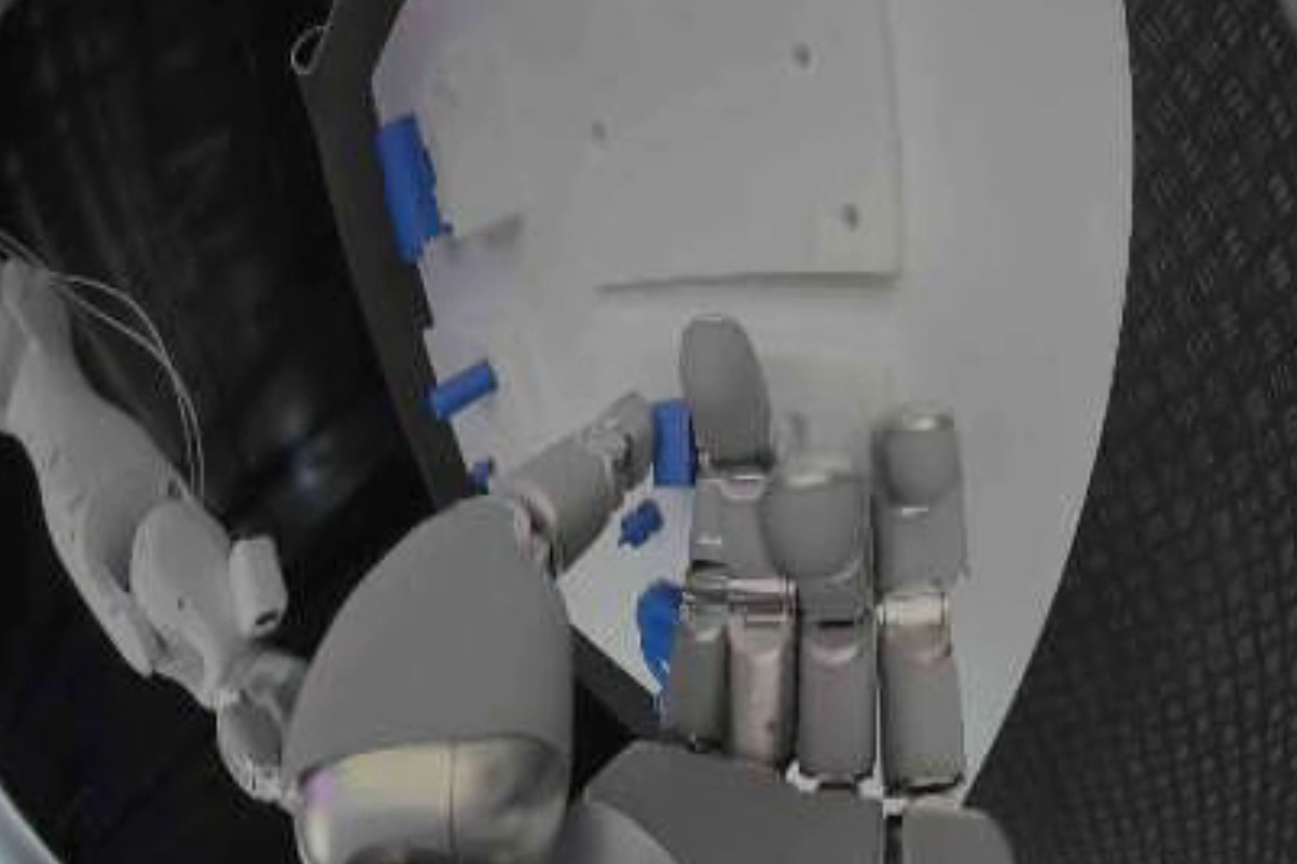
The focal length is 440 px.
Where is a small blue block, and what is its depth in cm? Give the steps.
Location: (402, 156)
Endpoints: (395, 121), (425, 247)
Apparent size = √((425 − 395)² + (247 − 121)²) = 130 px
Real size ≈ 5.9 cm
Depth = focal length × real size ÷ apparent size = 440 × 5.9 ÷ 130 = 20.0 cm
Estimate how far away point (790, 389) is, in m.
0.115
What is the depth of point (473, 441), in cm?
31.4
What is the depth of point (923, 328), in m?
0.088
